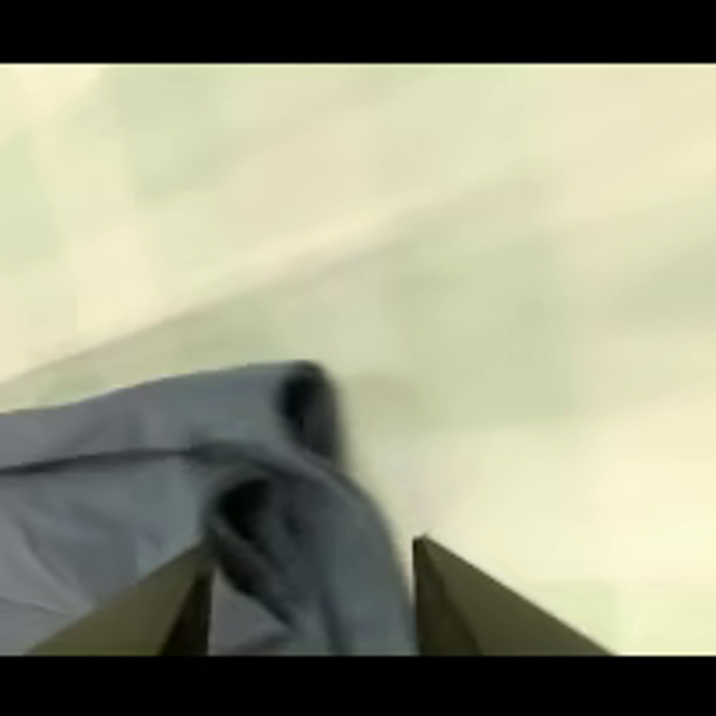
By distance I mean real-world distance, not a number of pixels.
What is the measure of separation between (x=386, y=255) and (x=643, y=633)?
0.105 metres

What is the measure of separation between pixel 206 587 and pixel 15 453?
160mm

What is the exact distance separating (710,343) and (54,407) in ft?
0.707

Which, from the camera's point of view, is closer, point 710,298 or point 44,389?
point 710,298

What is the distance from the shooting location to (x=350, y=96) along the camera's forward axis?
0.629 ft

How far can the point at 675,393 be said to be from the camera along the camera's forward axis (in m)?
0.168

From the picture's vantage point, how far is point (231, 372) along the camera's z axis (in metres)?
0.234

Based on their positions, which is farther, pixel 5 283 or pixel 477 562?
pixel 5 283

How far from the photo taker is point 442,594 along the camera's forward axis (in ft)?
0.541

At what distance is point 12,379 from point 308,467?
14.4cm

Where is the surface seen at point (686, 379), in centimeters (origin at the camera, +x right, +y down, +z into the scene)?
(6.5, 0.4, 16.7)

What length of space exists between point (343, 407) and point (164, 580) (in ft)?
0.247

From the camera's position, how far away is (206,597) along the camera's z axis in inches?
6.81

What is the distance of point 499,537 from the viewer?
0.200 m

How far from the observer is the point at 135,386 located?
0.259 m

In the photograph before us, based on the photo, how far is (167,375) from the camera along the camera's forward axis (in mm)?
254

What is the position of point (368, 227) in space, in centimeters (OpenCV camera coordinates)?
(0.2, -3.1, 19.6)

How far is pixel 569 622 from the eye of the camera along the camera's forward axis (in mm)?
196

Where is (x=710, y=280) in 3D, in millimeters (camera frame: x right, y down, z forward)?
(67, -15, 159)

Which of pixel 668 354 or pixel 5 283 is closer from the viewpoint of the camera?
pixel 668 354

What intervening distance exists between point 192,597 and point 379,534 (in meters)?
0.072
